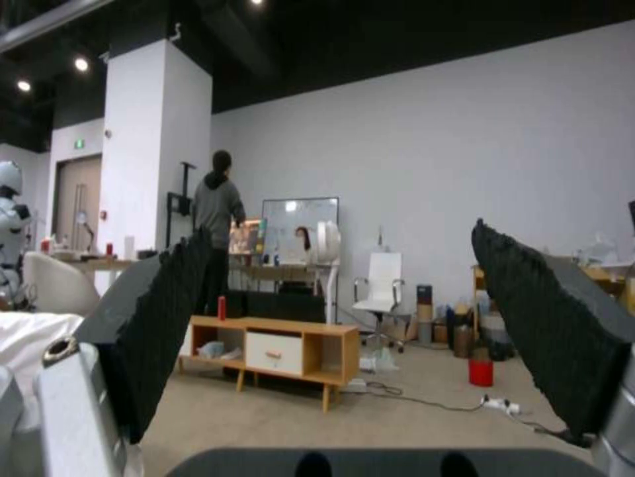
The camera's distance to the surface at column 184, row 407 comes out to 1.95 m.
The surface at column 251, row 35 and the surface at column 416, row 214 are 3.10 m apart.
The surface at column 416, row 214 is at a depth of 4.38 m.
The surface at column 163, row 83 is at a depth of 4.33 m.
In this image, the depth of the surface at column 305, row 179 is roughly 5.13 m.
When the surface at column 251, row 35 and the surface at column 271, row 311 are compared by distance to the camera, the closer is the surface at column 271, row 311.
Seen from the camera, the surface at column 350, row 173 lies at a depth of 4.83 m.
